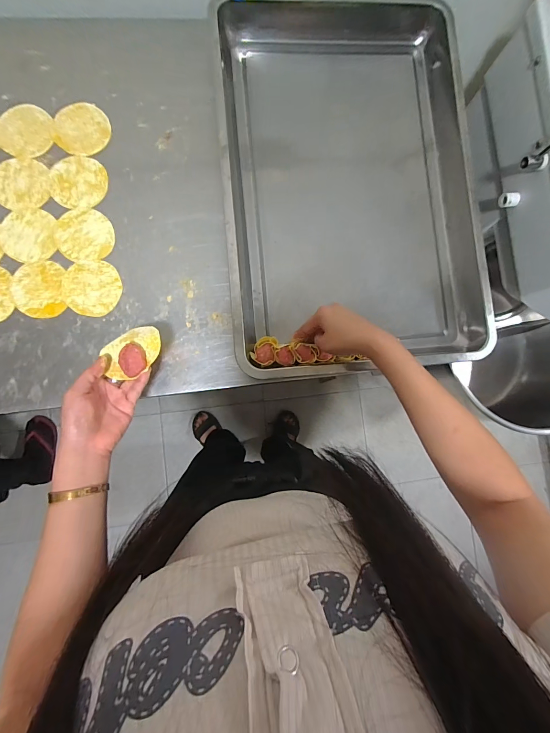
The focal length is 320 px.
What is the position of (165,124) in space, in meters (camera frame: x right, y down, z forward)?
(-0.169, -0.380, 0.514)

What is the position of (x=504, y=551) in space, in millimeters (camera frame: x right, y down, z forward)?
(197, 157, 266)

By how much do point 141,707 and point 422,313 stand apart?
0.534 meters

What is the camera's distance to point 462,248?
1.640ft

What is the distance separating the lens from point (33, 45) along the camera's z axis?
0.529m

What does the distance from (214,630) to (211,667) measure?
0.014m

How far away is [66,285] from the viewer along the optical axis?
48.8cm

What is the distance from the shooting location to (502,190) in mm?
584

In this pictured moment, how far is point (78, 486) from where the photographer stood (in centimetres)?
35.8

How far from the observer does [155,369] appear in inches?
19.47

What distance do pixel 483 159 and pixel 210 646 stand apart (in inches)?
32.87

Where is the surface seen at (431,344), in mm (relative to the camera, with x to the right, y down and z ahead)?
(259, -37, 519)

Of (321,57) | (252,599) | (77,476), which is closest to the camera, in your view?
(252,599)

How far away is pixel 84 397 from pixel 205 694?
316mm

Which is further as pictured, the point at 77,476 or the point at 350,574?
the point at 77,476

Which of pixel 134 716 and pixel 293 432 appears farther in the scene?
pixel 293 432

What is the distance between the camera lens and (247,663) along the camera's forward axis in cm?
14.3

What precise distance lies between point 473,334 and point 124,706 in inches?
21.45

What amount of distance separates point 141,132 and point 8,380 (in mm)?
421

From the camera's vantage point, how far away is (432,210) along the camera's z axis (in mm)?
524

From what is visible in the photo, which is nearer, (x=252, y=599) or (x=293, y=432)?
(x=252, y=599)

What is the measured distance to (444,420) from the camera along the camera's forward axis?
0.332 metres

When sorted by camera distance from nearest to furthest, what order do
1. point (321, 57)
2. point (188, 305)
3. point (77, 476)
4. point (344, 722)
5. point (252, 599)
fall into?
point (344, 722) < point (252, 599) < point (77, 476) < point (188, 305) < point (321, 57)
